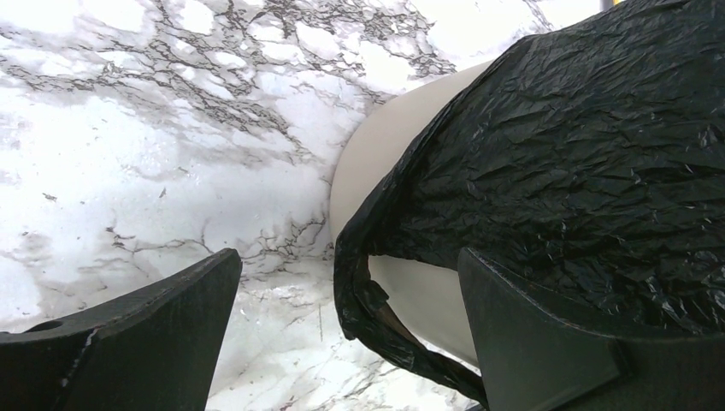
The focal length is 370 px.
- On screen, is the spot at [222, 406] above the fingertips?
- No.
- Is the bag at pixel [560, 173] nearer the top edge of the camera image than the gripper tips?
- Yes.
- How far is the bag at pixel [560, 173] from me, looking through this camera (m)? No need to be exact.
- 0.11 metres from the camera.
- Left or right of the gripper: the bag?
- I'd say right.
